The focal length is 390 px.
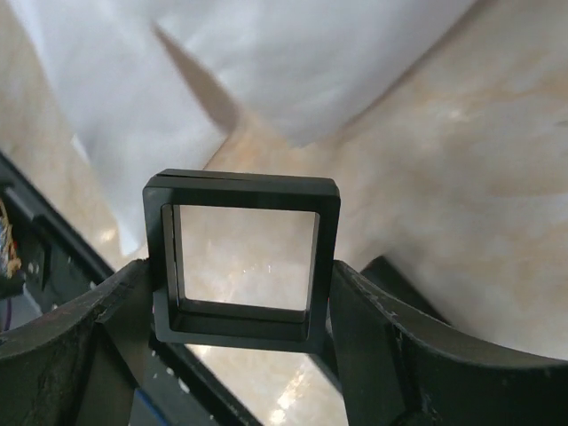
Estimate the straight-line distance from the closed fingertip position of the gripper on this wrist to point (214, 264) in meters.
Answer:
0.108

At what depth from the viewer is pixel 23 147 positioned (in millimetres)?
407

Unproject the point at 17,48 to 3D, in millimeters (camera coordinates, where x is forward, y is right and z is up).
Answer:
(368, -273, 169)

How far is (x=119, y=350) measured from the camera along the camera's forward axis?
0.096 meters

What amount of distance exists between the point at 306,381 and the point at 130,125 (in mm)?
196

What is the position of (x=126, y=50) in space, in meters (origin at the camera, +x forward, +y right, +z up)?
(0.224, -0.095, 0.098)

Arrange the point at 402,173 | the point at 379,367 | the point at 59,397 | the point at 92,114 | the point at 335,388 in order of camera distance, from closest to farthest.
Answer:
the point at 59,397, the point at 379,367, the point at 402,173, the point at 92,114, the point at 335,388

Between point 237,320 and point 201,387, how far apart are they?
0.209m

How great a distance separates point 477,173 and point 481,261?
0.040m

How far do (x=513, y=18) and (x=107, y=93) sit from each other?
20.2cm

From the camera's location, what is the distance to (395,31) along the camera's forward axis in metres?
0.136

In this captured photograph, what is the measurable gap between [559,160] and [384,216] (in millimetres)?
74

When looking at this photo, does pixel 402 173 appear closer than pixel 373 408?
No

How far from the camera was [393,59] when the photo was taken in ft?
0.490

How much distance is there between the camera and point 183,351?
1.080 feet

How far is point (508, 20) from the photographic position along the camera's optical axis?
0.157m

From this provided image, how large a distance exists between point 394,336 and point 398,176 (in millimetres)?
124

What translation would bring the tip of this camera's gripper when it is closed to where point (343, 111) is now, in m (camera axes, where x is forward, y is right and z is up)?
(0.027, 0.043, 0.067)

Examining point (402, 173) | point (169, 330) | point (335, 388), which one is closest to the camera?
point (169, 330)

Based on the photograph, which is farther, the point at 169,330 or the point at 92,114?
the point at 92,114

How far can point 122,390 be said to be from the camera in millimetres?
99

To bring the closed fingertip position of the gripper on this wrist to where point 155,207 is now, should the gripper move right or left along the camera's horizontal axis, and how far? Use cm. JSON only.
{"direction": "left", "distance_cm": 2.8}

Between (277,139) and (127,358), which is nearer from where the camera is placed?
(127,358)

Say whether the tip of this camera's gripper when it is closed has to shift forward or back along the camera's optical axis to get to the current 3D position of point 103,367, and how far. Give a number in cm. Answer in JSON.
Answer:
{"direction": "back", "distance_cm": 6.2}

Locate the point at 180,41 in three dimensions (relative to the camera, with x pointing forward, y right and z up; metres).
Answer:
(0.153, -0.042, 0.070)

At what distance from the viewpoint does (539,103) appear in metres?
0.158

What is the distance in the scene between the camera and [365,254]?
0.694 feet
